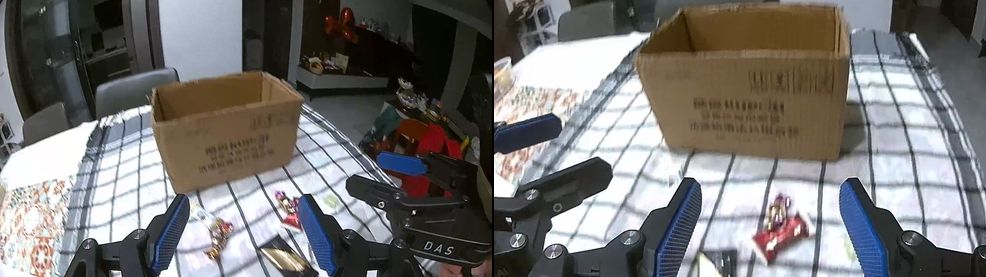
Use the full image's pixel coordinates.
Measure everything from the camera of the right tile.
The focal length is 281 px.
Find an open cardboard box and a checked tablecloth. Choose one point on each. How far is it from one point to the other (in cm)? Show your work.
Open cardboard box: at (748, 80), depth ≈ 27.5 cm
Checked tablecloth: at (902, 139), depth ≈ 35.7 cm
Difference across the image ≈ 21.7 cm
Depth difference = 35.7 - 27.5 = 8.2 cm
Total distance = √(difference across the image² + depth difference²) = √(21.7² + 8.2²) = 23.2 cm
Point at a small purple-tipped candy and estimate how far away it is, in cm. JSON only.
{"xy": [779, 210], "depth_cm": 27.3}
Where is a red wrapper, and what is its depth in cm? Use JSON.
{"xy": [781, 237], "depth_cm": 25.0}
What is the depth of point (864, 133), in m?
0.374
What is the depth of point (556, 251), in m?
0.060
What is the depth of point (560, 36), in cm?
88.7
